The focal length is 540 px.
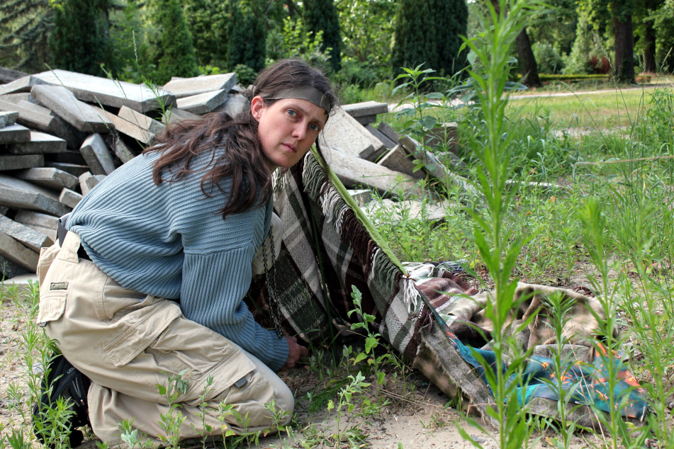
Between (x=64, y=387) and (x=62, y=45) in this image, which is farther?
(x=62, y=45)

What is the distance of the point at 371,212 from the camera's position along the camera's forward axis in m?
4.11

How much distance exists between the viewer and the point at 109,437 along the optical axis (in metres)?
2.06

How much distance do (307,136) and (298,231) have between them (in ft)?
1.96

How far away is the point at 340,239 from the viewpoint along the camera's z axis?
2.56 metres

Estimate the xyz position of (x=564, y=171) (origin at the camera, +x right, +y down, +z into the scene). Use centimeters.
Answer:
(211, -50, 496)

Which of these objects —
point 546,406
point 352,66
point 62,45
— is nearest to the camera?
point 546,406

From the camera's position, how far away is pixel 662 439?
5.40 feet

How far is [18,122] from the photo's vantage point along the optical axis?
500cm

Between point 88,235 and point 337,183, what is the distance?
3.58 ft

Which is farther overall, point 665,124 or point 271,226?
point 665,124

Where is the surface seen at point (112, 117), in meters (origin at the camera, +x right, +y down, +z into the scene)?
(-2.13, -1.02, 5.13)

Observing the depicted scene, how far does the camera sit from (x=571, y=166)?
5.11 m

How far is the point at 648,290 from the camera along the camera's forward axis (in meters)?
2.51

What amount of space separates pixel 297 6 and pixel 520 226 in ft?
84.6

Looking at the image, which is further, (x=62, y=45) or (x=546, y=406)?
(x=62, y=45)

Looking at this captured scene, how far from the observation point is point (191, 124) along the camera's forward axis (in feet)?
7.87

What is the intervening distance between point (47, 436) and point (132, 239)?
32.3 inches

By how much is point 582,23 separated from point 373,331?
122ft

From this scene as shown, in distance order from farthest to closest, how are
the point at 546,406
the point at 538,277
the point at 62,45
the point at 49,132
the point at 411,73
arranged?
the point at 62,45
the point at 49,132
the point at 411,73
the point at 538,277
the point at 546,406

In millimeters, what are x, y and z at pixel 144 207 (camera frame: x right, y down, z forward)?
(-749, -68, 2102)

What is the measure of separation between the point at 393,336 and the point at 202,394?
2.76 feet

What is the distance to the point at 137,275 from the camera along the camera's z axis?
206 centimetres
